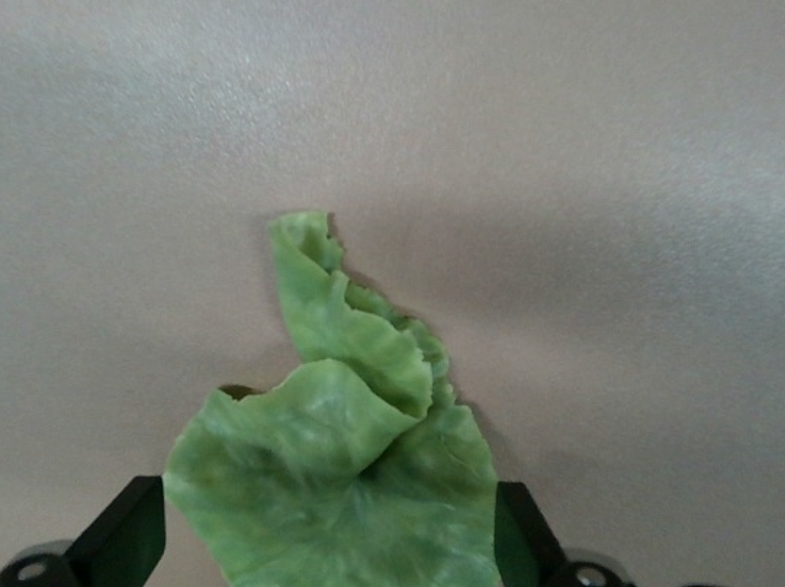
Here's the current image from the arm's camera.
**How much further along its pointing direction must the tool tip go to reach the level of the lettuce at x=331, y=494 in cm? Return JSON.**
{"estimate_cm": 1.1}

